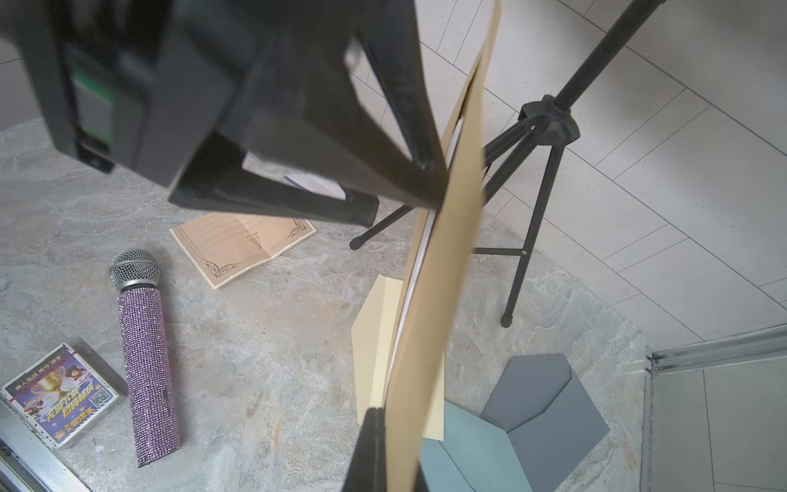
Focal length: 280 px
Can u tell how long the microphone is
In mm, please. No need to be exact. 233 mm
